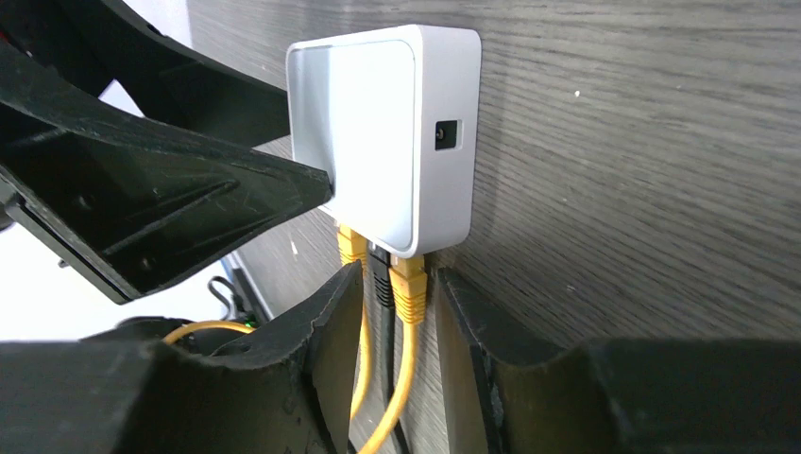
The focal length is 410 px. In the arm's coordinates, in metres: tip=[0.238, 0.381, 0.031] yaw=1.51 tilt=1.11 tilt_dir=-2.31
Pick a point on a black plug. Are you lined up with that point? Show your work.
Black plug: at (380, 274)
Going straight down, the gripper lands at: (402, 272)
Error right in the image ~ -0.021 m
Error up in the image ~ -0.009 m
Image right, in the arm's axes = (cos(yaw), sin(yaw)) = (cos(1.51), sin(1.51)) = (0.061, 0.998)
Image up, in the arm's axes = (-sin(yaw), cos(yaw)) = (-0.998, 0.061)
Move = error right * image right + error up * image up = -0.021 * (0.061, 0.998) + (-0.009) * (-0.998, 0.061) = (0.008, -0.022) m
Goal = tip + move = (0.238, 0.381) + (0.008, -0.022) = (0.246, 0.359) m
Length of the move = sqrt(0.008**2 + (-0.022)**2) = 0.023 m
Lined up (within 0.02 m)? 0.023 >= 0.02, so no
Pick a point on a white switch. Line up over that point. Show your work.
White switch: at (379, 132)
Going straight down, the gripper lands at: (402, 272)
Error right in the image ~ 0.005 m (as if seen from straight overhead; perspective puts the point's pixel left of the landing spot)
Error up in the image ~ 0.050 m
Image right, in the arm's axes = (cos(yaw), sin(yaw)) = (cos(1.51), sin(1.51)) = (0.061, 0.998)
Image up, in the arm's axes = (-sin(yaw), cos(yaw)) = (-0.998, 0.061)
Move = error right * image right + error up * image up = 0.005 * (0.061, 0.998) + 0.050 * (-0.998, 0.061) = (-0.050, 0.008) m
Goal = tip + move = (0.238, 0.381) + (-0.050, 0.008) = (0.188, 0.389) m
Length of the move = sqrt((-0.050)**2 + 0.008**2) = 0.051 m
Already lined up (within 0.02 m)? 0.051 >= 0.02, so no
